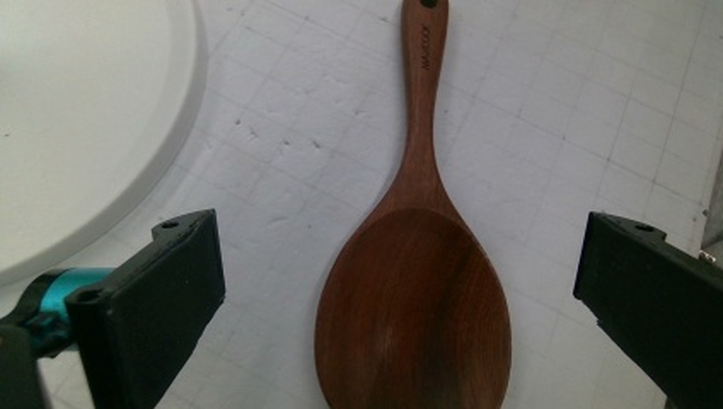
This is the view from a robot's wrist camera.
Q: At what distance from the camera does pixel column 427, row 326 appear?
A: 14.1 cm.
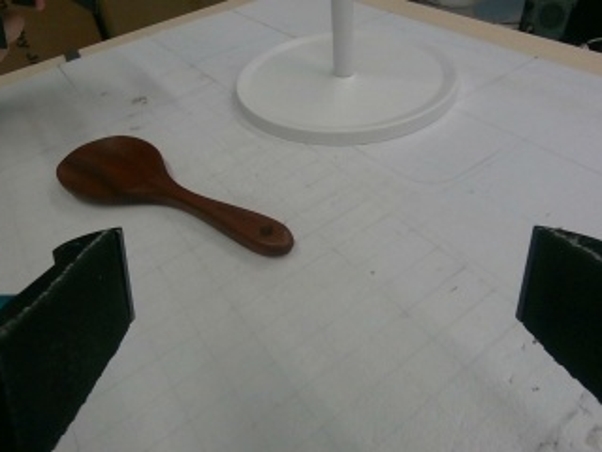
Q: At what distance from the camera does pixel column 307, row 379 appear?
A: 19.7 cm.
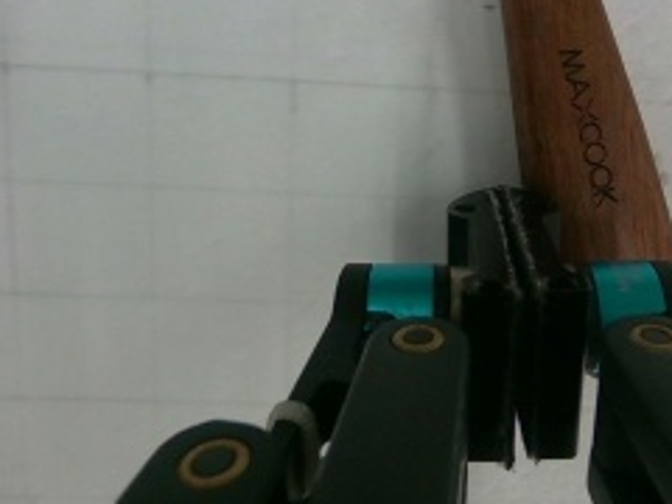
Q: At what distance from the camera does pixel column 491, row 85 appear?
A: 10.3 cm.
